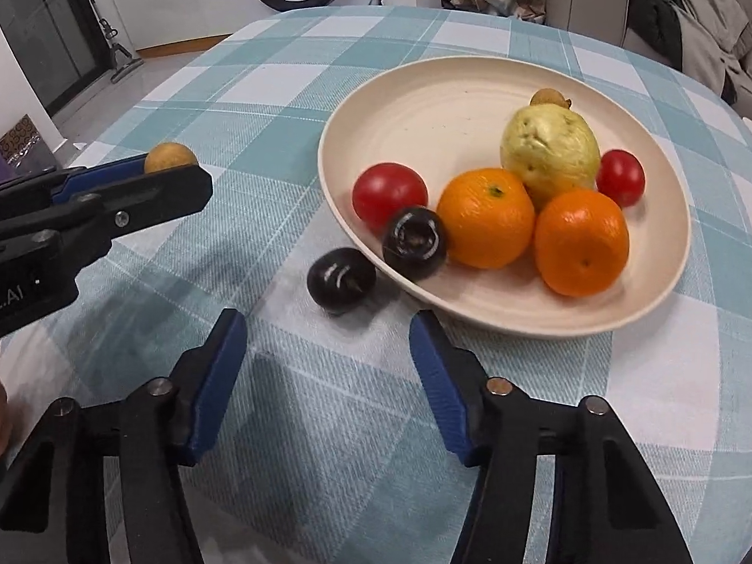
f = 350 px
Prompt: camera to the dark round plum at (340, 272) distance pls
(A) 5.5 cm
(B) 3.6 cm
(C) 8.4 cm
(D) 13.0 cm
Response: (D) 13.0 cm

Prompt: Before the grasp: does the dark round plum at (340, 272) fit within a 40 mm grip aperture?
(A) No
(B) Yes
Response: (B) Yes

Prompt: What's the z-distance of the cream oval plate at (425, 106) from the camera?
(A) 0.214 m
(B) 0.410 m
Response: (A) 0.214 m

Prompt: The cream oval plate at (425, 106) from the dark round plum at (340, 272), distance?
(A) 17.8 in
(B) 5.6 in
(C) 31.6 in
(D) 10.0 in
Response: (B) 5.6 in

